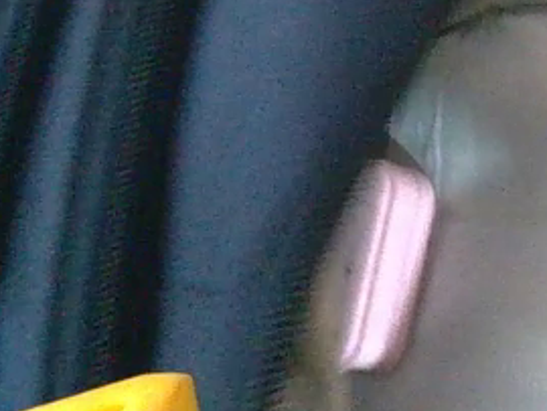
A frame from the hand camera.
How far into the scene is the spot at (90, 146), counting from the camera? 152 millimeters
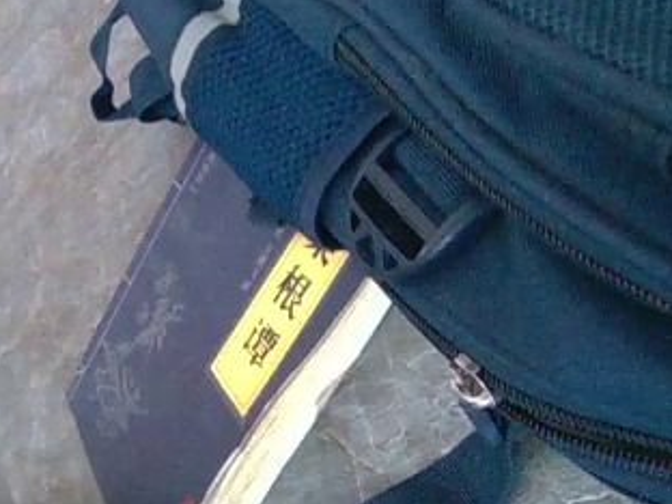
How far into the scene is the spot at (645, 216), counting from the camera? 150 millimeters
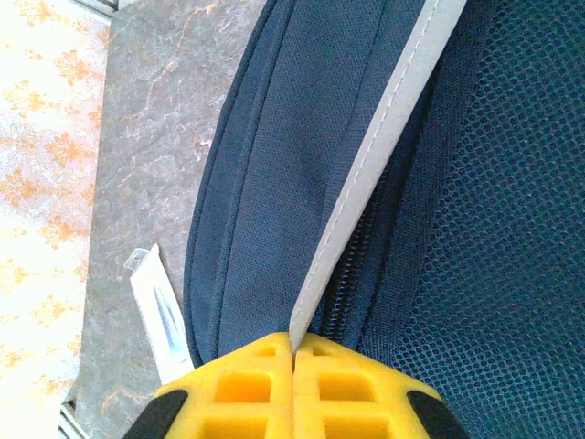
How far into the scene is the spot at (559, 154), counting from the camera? 88 millimeters
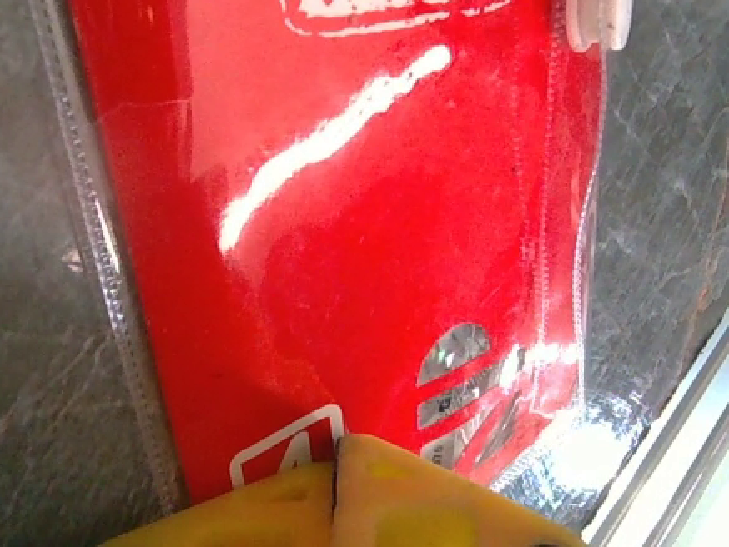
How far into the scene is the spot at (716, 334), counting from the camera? 192 millimeters
